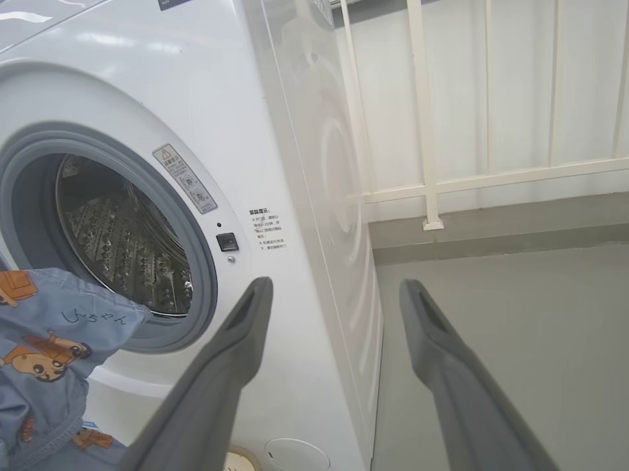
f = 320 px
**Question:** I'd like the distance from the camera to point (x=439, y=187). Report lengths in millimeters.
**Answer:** Maybe 1051 millimeters.

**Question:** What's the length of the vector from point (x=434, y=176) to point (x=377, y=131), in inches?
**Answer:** It's about 9.4 inches.

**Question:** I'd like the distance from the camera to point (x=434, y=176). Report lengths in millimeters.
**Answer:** I'd estimate 1039 millimeters.

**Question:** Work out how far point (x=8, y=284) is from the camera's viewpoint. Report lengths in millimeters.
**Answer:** 270 millimeters from the camera.

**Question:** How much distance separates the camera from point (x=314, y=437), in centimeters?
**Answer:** 45.9 centimeters.

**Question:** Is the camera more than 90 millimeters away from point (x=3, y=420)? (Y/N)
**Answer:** Y

